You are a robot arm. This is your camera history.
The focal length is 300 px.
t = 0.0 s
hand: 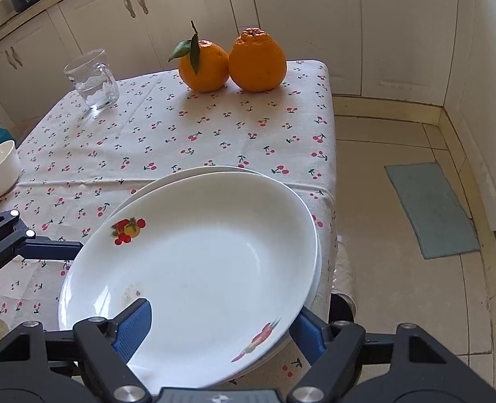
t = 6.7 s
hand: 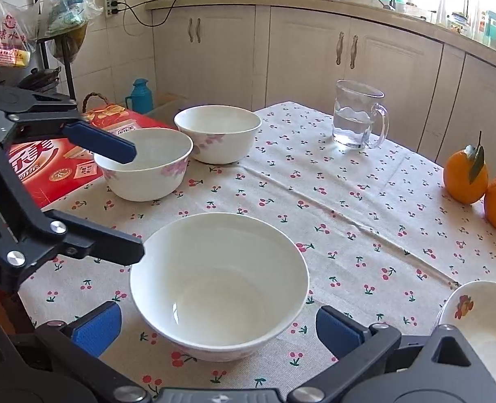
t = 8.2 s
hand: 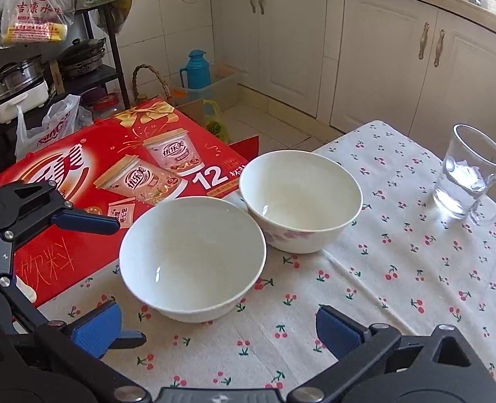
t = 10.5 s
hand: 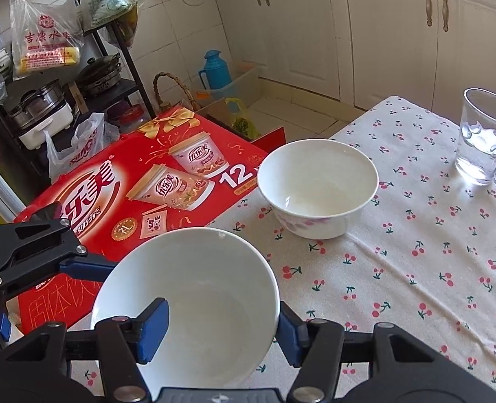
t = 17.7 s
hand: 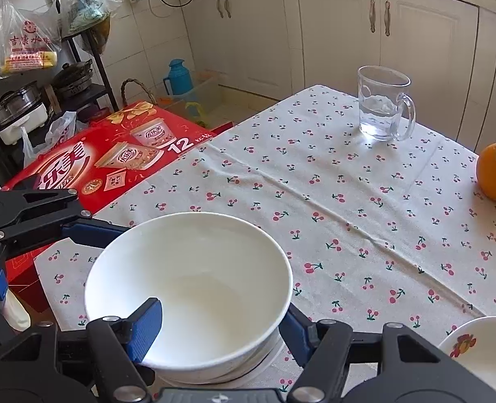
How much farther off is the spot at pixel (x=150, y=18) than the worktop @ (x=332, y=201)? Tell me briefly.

The spot at pixel (x=150, y=18) is farther by 44.4 in.

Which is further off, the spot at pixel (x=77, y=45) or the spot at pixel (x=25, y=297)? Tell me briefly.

The farther one is the spot at pixel (x=77, y=45).

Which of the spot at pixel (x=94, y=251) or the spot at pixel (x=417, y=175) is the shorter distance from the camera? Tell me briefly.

I'd say the spot at pixel (x=94, y=251).

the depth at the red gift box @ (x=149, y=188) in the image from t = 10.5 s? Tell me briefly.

Roughly 17.0 in.

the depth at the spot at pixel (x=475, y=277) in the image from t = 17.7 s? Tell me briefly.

9.7 in or so.

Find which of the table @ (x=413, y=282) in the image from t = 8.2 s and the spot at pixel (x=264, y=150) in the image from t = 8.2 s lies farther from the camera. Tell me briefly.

the spot at pixel (x=264, y=150) in the image from t = 8.2 s

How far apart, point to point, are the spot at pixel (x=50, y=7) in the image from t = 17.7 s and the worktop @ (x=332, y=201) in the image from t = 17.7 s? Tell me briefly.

Somewhere around 48.3 in.

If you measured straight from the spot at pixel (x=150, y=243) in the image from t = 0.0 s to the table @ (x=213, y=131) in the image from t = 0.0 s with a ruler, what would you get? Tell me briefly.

They're about 7.7 in apart.

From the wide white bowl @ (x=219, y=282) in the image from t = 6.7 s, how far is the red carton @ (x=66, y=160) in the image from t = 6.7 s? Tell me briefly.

15.4 in

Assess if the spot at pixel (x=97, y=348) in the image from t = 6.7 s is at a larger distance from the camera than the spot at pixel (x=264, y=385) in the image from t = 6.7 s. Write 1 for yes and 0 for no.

0

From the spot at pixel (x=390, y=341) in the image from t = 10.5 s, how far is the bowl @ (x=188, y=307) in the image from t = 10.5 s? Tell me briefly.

Straight line: 4.5 in.

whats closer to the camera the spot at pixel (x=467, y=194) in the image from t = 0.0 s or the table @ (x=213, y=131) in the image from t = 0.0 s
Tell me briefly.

Pretty sure it's the table @ (x=213, y=131) in the image from t = 0.0 s.

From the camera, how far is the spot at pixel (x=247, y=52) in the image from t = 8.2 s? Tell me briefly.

Roughly 59.2 in.

